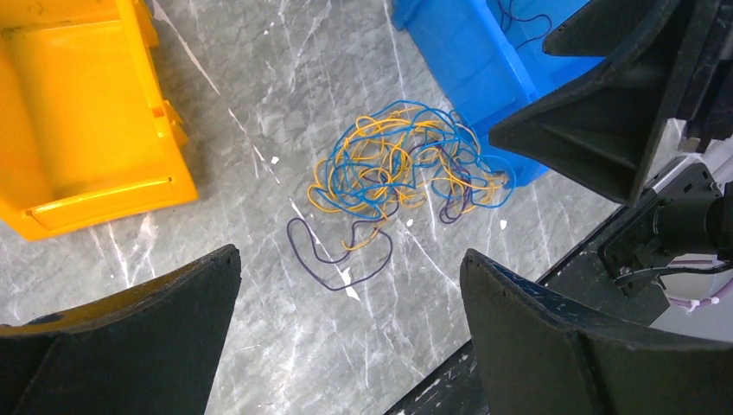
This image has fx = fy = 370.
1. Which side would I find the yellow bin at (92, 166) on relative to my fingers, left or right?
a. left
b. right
a
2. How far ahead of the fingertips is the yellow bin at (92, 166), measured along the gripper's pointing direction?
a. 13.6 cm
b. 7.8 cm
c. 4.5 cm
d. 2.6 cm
a
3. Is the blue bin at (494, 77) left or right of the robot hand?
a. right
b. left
a
